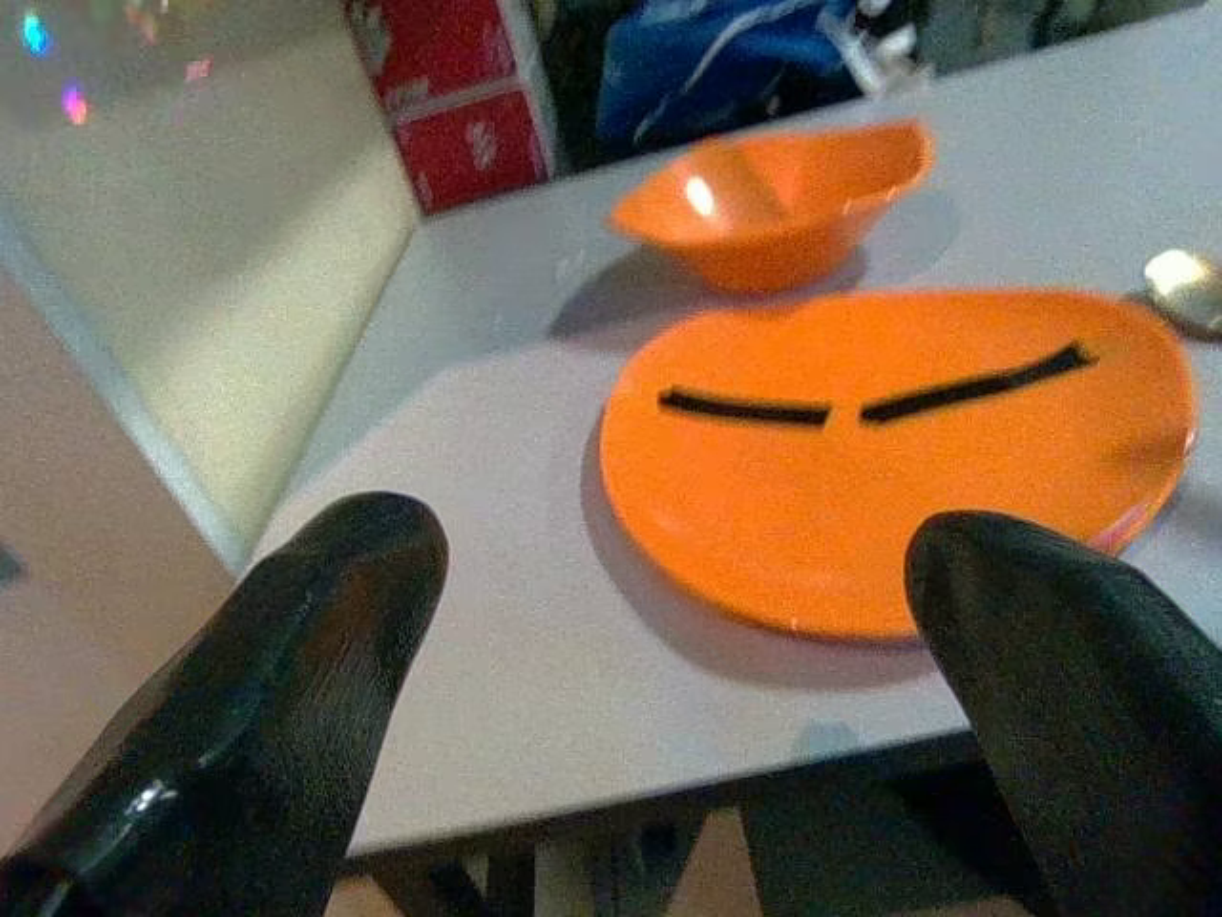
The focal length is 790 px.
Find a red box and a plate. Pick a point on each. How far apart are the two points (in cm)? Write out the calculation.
Red box: pixel (449, 98), depth ≈ 79.2 cm
Plate: pixel (900, 447), depth ≈ 30.1 cm
Difference across the image ≈ 46.0 cm
Depth difference = 79.2 − 30.1 = 49.1 cm
Straight-line distance = √(difference across the image² + depth difference²) = √(46.0² + 49.1²) = 67.3 cm
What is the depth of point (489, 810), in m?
0.223
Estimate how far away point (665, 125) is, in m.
0.871
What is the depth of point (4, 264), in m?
0.285
